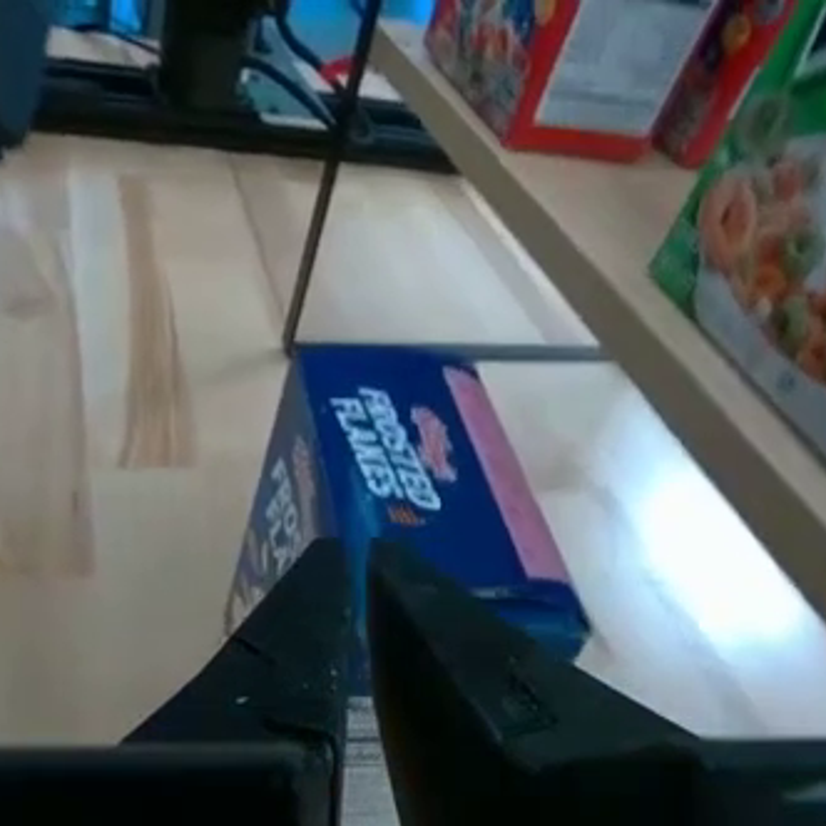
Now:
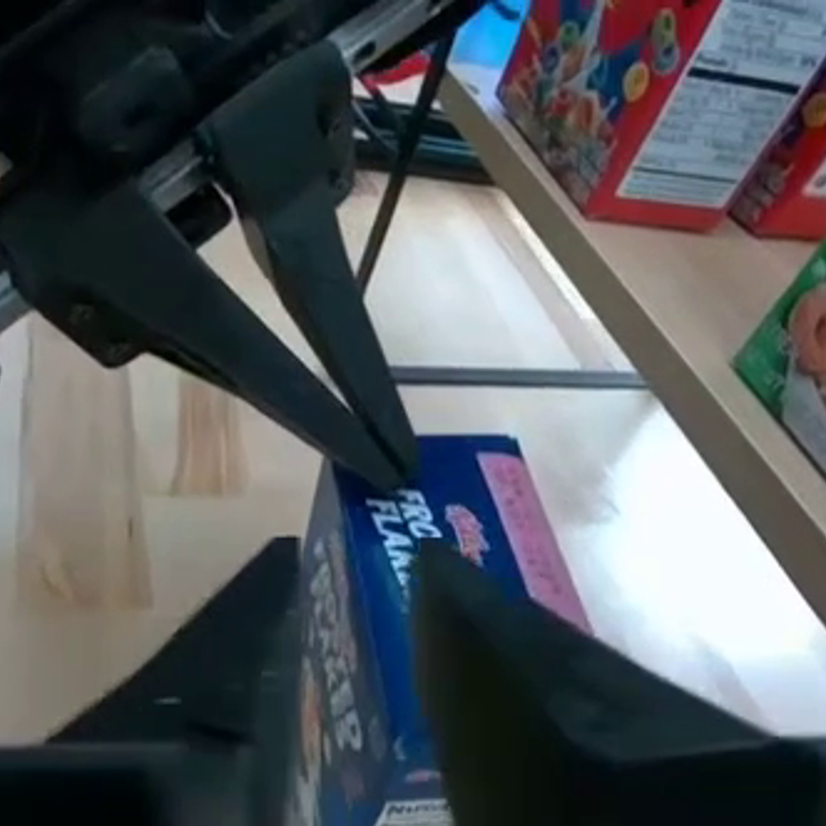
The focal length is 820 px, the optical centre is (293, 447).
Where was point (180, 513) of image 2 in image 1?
[128, 485]
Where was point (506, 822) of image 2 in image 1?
on the gripper
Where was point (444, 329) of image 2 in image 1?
[406, 308]
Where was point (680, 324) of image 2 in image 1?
[597, 238]
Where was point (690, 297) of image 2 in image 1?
[610, 216]
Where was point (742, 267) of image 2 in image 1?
[666, 192]
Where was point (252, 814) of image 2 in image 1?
on the gripper
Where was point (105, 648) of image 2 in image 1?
[44, 615]
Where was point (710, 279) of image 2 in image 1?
[633, 202]
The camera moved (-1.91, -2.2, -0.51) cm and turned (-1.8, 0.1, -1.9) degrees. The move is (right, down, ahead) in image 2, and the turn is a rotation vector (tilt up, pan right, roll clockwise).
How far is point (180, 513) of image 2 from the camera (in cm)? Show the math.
Match in image 1: (128, 485)
Lens distortion: small
With the camera's turn undone = (128, 485) rotated by (1.8, -0.1, 1.9) degrees = (126, 454)
Disparity in y = 454 − 513 = -59 px
Pixels from centre = 454 − 447 = 7 px
Depth = (focal length × move down − pixels from centre × move ahead) ÷ disparity = (820 × (-2.2) − 7 × (-0.51)) ÷ (-59) = (-1804 − (-3.57)) ÷ (-59) = -1800.43 ÷ (-59) = 30.5 cm
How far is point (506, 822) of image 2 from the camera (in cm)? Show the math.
Match in image 1: it moves with the camera, so can't triangulate
Estimated depth ≈ 7.2 cm
